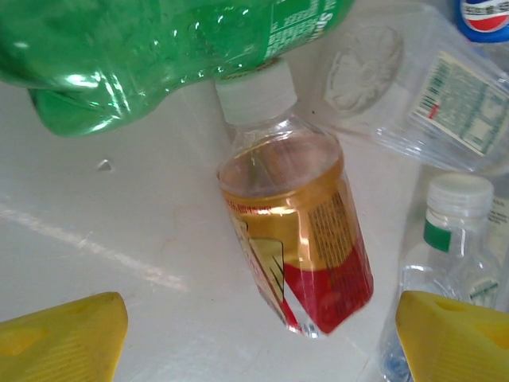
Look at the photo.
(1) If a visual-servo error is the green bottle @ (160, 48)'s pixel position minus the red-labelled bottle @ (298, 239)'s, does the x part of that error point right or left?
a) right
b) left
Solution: b)
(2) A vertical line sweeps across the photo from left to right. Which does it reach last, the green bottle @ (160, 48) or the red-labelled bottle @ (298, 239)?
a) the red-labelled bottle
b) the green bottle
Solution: a)
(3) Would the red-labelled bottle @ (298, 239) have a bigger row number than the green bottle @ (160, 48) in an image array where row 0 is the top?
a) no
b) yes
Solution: b)
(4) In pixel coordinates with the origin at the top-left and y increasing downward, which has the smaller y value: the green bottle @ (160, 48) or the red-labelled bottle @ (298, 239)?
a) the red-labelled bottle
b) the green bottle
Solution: b)
